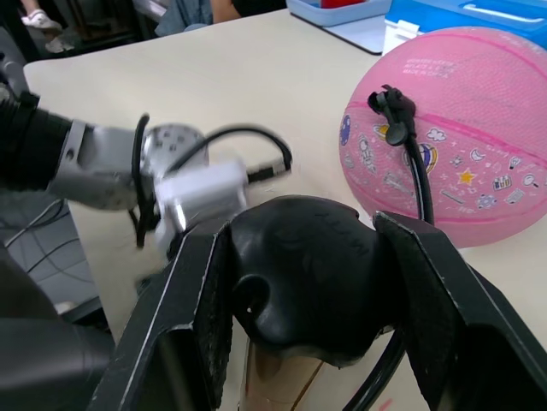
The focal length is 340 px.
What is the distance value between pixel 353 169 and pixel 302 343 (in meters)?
0.22

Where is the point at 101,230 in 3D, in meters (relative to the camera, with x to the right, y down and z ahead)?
(-0.170, 0.025, 0.322)

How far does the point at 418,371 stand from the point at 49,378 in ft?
1.44

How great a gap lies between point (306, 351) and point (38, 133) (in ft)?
0.86

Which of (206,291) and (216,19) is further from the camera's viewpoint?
(216,19)

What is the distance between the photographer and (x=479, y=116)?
0.670ft

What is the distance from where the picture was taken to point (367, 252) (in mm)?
78

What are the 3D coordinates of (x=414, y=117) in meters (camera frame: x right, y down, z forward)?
(0.093, -0.057, 0.218)

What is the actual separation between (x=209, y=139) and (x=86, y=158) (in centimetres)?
9.5

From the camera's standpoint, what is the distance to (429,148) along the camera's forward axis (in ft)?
0.71

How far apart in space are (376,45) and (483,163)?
507mm

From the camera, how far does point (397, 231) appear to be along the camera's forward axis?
3.18 inches

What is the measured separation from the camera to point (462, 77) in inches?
8.25

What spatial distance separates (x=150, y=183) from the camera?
0.26 m

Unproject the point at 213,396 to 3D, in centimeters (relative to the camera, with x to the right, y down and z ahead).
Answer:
(-1.2, 3.8, 6.6)

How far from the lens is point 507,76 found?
8.02 inches

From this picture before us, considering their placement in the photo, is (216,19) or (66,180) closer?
(66,180)

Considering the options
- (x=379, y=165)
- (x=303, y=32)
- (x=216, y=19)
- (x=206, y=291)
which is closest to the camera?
(x=206, y=291)

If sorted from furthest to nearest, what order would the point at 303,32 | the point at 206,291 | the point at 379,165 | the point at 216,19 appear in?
the point at 216,19
the point at 303,32
the point at 379,165
the point at 206,291

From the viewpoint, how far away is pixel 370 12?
2.384ft

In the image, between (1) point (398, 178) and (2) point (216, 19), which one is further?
(2) point (216, 19)

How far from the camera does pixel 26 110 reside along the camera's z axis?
0.24 meters

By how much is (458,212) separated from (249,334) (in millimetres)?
206
